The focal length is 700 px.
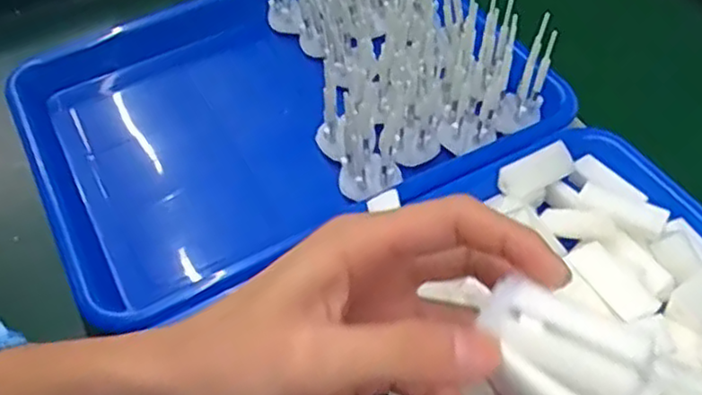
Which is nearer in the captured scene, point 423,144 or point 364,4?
point 423,144

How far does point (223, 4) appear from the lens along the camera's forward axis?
0.54m

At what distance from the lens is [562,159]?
42.2cm

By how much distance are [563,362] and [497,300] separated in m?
0.03

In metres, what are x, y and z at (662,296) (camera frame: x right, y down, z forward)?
(0.157, 0.049, 0.359)

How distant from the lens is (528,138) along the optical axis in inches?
17.36

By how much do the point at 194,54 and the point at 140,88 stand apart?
0.163ft

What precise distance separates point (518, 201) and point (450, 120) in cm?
7.4

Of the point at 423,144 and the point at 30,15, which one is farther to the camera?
the point at 30,15

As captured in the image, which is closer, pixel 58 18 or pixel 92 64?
pixel 92 64

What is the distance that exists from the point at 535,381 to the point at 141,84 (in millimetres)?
408

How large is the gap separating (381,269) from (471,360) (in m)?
0.05

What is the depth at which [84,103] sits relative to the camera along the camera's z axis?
0.52 meters

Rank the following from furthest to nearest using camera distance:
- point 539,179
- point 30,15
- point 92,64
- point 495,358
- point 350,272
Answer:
point 30,15 > point 92,64 > point 539,179 > point 350,272 > point 495,358

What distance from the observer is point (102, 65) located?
1.697 feet

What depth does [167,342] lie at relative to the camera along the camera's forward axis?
0.26m

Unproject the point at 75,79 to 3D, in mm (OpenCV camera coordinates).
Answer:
(-205, -88, 511)

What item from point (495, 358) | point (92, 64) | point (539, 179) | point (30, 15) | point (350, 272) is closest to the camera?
point (495, 358)

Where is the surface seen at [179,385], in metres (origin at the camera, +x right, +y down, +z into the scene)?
(-0.059, 0.064, 0.242)

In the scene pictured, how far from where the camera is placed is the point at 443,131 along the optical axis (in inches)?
18.20

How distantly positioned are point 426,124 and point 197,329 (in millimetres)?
240

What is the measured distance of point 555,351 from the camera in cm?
22.5

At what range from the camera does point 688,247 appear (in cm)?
37.6
